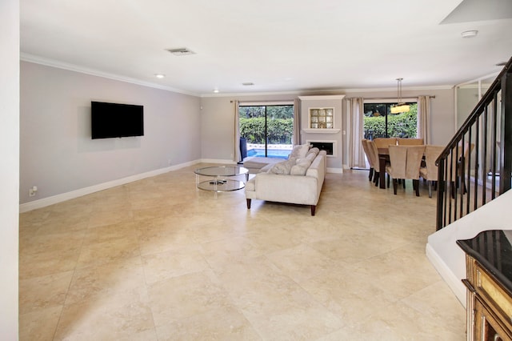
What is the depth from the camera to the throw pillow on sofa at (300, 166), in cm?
447.3
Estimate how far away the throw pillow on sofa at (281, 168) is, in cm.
457.4
